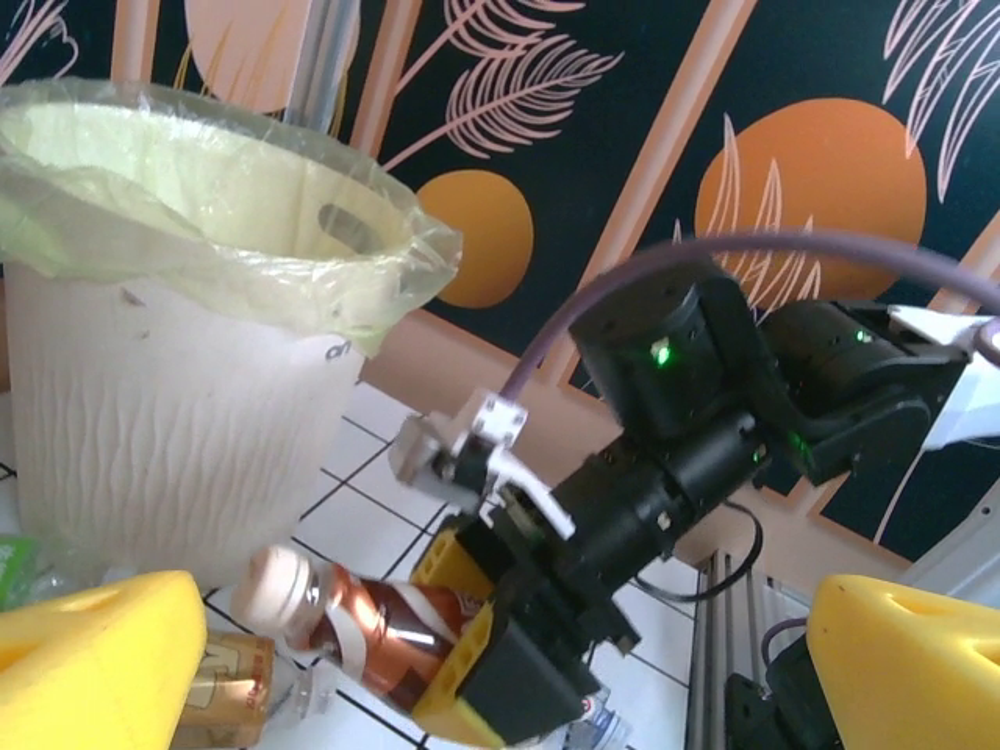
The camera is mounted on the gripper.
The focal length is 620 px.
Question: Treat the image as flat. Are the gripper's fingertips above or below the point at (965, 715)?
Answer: above

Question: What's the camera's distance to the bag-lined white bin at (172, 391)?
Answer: around 370 mm

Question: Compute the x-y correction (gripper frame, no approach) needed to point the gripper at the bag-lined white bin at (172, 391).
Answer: 198 mm to the left, 99 mm down

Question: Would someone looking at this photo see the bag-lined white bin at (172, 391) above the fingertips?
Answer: yes

